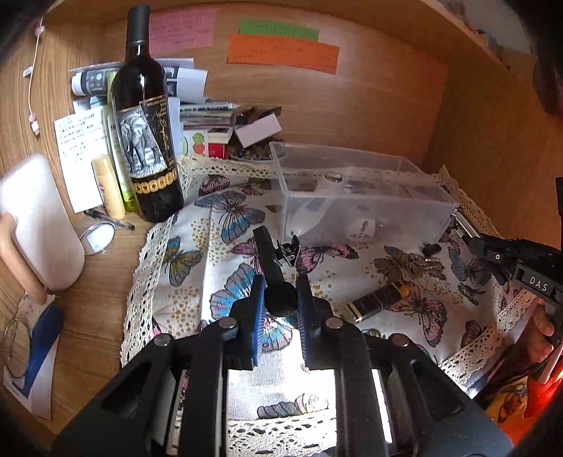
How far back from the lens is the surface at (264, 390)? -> 124 mm
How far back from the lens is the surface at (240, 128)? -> 319 mm
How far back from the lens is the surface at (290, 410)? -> 112 mm
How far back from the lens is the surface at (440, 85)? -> 350 mm
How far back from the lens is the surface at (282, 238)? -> 241 mm
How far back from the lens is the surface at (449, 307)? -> 186 mm
